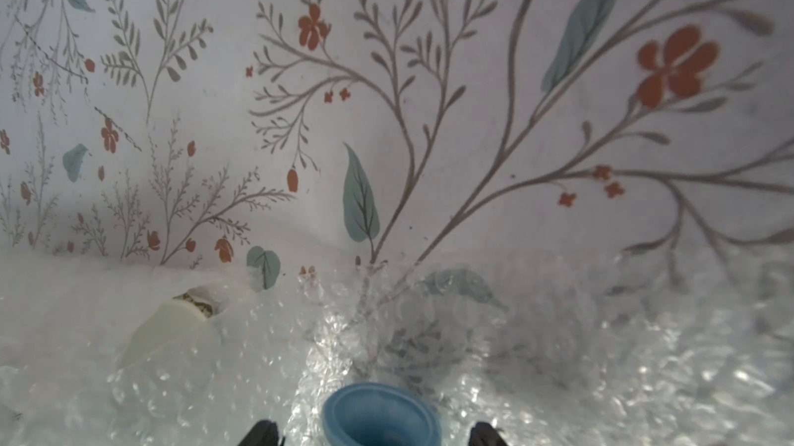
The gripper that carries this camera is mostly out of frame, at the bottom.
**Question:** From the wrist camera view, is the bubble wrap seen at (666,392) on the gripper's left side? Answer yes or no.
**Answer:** No

